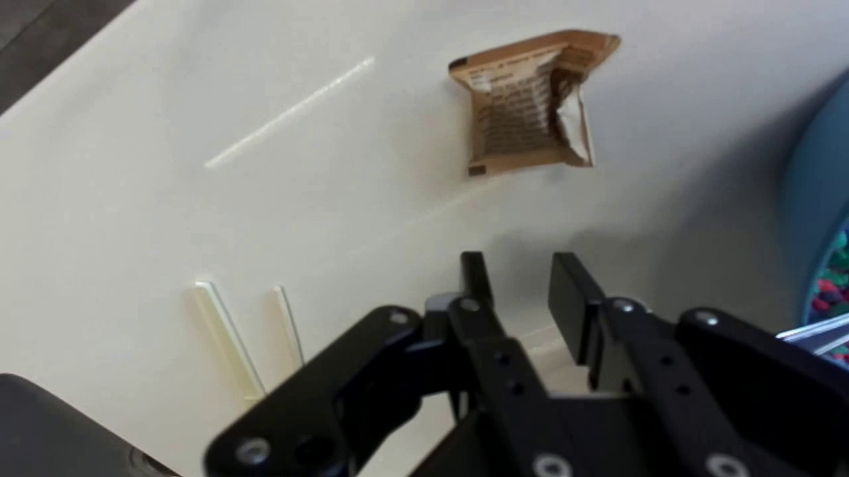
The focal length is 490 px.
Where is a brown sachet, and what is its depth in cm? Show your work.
Pixel: (521, 109)
Opposite edges: (532, 37), (544, 164)
Span in pixels = sqrt((544 - 532)^2 + (164 - 37)^2) = 128 px
Real span: about 4.6 cm
Depth = focal length * real span / span in pixels = 490 * 4.6 / 128 = 17.6 cm
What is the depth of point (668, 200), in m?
0.206
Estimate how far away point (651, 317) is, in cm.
12.5
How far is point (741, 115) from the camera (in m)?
0.185
